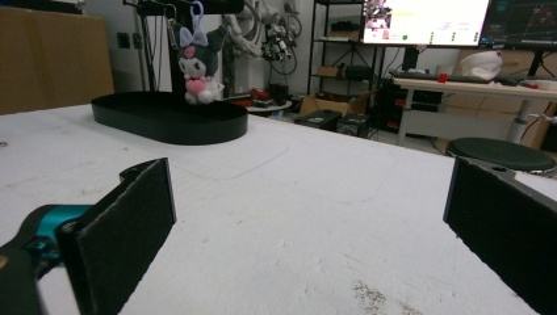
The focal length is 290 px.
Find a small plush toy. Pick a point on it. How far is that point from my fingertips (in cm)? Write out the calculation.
Where the fingertips would meet: at (300, 179), depth: about 11.2 cm
Small plush toy: at (200, 43), depth: about 44.6 cm
Ahead = object depth - fingertip depth = 44.6 - 11.2 = 33.4 cm
Right of the fingertips: about -13.0 cm
Down from the fingertips: about -18.7 cm
Straight-line distance = sqrt(ahead^2 + right^2 + down^2) = sqrt(33.4^2 + (-13.0)^2 + (-18.7)^2) = 40.4 cm
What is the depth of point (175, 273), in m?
0.17
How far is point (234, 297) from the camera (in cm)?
15.9
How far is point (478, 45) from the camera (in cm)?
139.7
